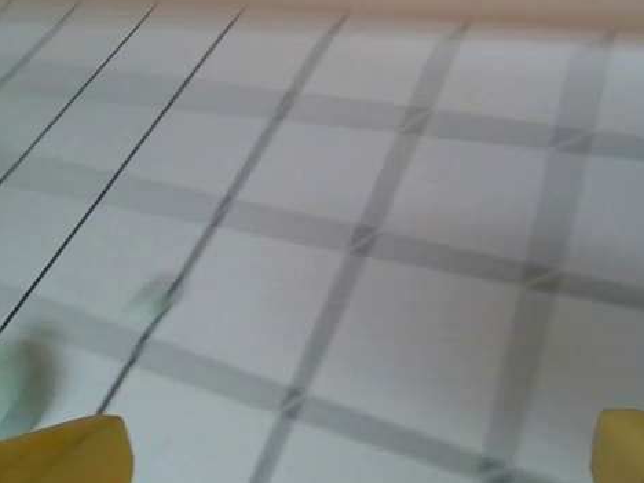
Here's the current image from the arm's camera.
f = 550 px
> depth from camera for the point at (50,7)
587 mm.
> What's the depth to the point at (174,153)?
403 mm.
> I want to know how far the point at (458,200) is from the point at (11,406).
279 mm.
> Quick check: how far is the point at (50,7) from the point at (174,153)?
317 mm.
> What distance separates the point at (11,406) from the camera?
309 mm.
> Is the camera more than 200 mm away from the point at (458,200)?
Yes.
